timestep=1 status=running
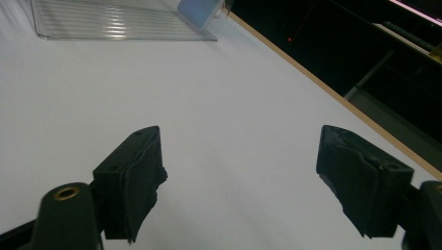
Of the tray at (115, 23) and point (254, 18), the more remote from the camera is point (254, 18).
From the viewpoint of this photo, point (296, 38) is 180.5 cm away.
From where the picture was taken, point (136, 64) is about 25.2 cm away.
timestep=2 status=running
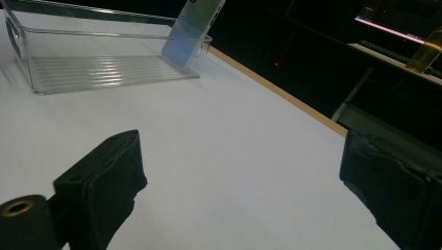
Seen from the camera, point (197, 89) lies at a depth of 37.8 cm.
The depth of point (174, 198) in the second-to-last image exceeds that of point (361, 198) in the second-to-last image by 8.6 cm.
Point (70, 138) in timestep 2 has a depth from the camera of 21.6 cm.
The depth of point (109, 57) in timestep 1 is 24.2 cm.
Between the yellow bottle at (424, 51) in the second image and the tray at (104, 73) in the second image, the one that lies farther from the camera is the yellow bottle.
